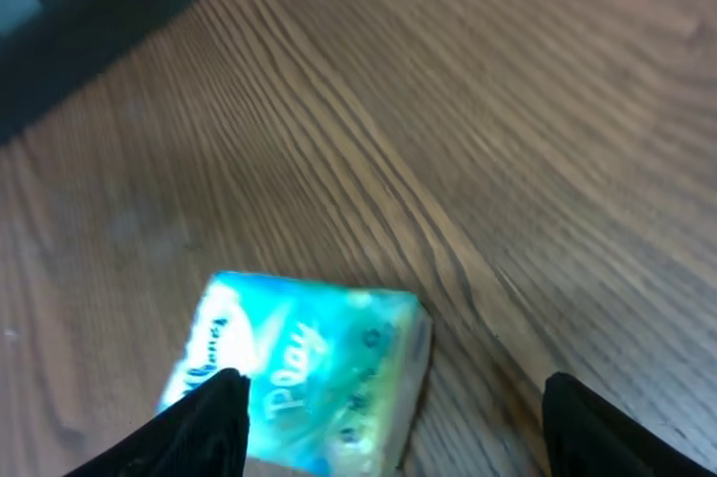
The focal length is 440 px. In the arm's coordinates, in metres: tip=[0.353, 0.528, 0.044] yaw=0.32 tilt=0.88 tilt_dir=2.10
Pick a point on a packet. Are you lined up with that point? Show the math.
Packet: at (303, 370)
Going straight down, the gripper lands at: (440, 404)
Offset right in the picture ≈ -0.034 m
Offset up in the picture ≈ 0.007 m
Picture right, in the arm's axes = (cos(yaw), sin(yaw)) = (cos(0.32), sin(0.32)) = (0.949, 0.315)
Picture up, in the arm's axes = (-sin(yaw), cos(yaw)) = (-0.315, 0.949)
Move = offset right × picture right + offset up × picture up = -0.034 × (0.949, 0.315) + 0.007 × (-0.315, 0.949) = (-0.034, -0.004) m
Target = tip + move = (0.353, 0.528) + (-0.034, -0.004) = (0.319, 0.524) m
Length of the move = √((-0.034)² + (-0.004)²) = 0.034 m
Lined up (within 0.02 m)? 0.034 ≥ 0.02, so no
